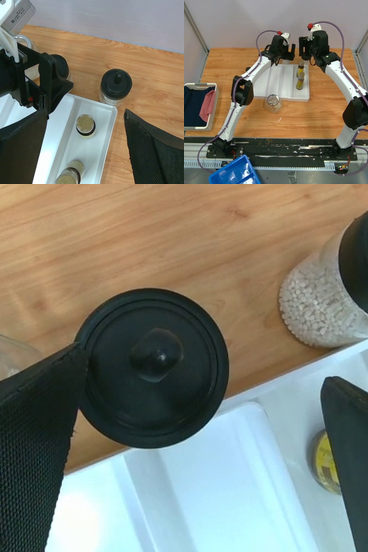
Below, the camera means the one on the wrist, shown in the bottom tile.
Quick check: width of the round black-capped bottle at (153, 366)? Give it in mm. Best guess: 53 mm.
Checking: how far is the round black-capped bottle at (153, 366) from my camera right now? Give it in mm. It's about 120 mm away.
